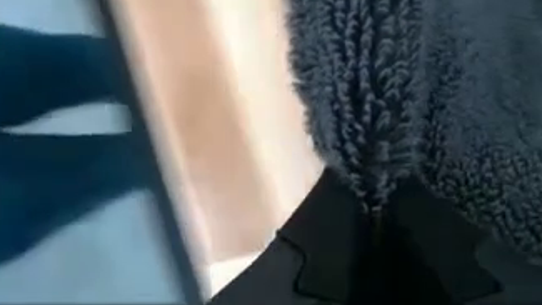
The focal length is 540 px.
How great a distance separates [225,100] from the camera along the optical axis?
0.257 meters

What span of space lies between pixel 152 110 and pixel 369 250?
207 millimetres

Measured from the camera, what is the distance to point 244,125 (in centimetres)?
25.3

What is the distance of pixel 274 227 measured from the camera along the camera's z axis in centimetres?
25.3

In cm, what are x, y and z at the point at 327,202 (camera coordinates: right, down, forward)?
(0.9, 0.8, 8.6)

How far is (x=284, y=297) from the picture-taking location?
0.060 metres

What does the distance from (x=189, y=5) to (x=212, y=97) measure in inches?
1.81

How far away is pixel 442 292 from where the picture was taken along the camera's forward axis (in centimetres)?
6.4

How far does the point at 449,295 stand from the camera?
0.203ft

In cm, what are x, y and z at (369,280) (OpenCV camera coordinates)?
(1.6, 2.1, 9.0)

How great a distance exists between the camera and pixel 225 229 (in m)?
0.267

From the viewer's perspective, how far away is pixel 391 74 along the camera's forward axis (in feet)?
0.309

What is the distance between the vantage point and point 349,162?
3.72 inches

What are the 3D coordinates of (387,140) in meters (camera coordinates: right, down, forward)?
(0.021, -0.002, 0.094)

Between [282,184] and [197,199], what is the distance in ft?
0.164

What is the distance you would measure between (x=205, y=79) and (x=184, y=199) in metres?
0.062

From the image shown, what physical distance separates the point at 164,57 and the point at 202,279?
112 mm
